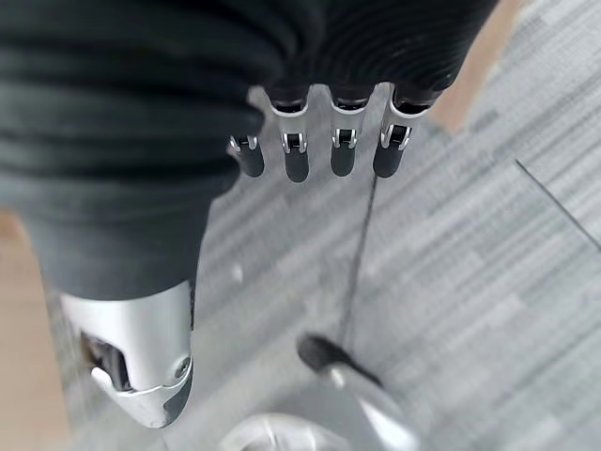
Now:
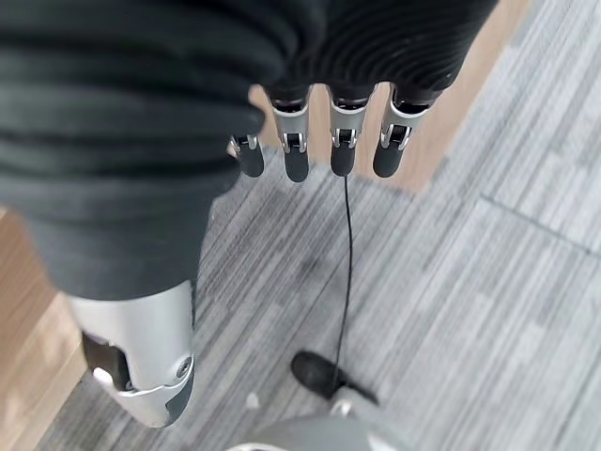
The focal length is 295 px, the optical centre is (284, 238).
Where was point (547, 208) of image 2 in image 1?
[577, 193]
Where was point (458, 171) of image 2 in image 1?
[503, 131]
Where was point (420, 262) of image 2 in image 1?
[428, 206]
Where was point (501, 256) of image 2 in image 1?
[511, 225]
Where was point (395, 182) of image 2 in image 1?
[433, 121]
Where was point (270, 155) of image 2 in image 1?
hidden
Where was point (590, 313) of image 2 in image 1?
[577, 306]
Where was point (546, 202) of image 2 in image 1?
[579, 188]
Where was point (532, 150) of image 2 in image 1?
[587, 134]
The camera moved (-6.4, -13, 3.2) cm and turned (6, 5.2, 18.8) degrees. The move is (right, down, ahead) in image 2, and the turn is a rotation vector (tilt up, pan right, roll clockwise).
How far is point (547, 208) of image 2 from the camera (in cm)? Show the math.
Same point in image 1: (577, 193)
Lens distortion: small
Corrected for the turn = (577, 193) rotated by (-6, -5.2, -18.8) degrees = (501, 147)
Shift in y = 147 - 208 = -61 px
Pixels from centre = 147 - 238 = -91 px
Depth = (focal length × move down - pixels from centre × move ahead) / shift = (295 × (-13) - (-91) × 3.2) / (-61) = (-3835 - (-291.2)) / (-61) = -3543.8 / (-61) = 58.1 cm
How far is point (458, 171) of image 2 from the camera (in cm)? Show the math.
Same point in image 1: (503, 131)
Lens distortion: small
Corrected for the turn = (503, 131) rotated by (-6, -5.2, -18.8) degrees = (421, 115)
Shift in y = 115 - 171 = -56 px
Pixels from centre = 115 - 238 = -123 px
Depth = (focal length × move down - pixels from centre × move ahead) / shift = (295 × (-13) - (-123) × 3.2) / (-56) = (-3835 - (-393.6)) / (-56) = -3441.4 / (-56) = 61.5 cm
